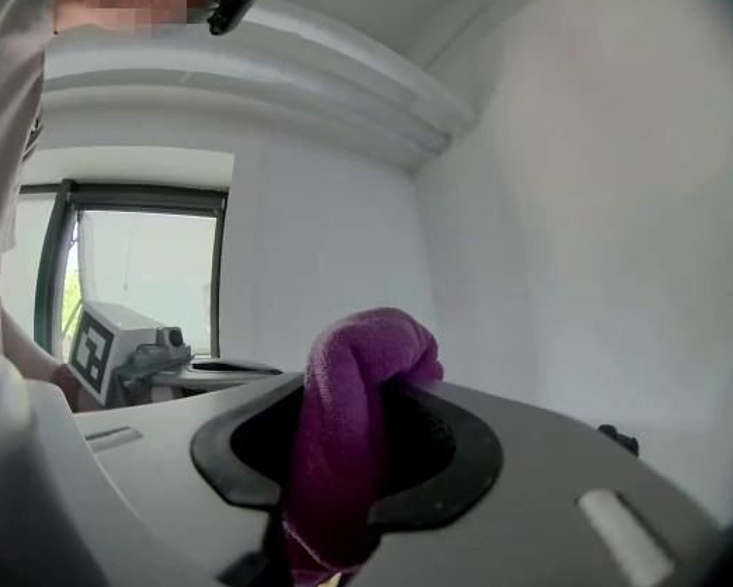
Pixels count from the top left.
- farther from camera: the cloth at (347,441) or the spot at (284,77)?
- The spot at (284,77) is deeper.
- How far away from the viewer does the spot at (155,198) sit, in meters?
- Roughly 0.620 m from the viewpoint.
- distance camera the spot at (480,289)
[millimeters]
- 932 mm.
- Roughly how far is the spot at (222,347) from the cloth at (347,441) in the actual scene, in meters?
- Roughly 0.711 m.
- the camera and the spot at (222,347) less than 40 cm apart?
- no
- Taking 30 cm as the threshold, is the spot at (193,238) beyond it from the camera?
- yes
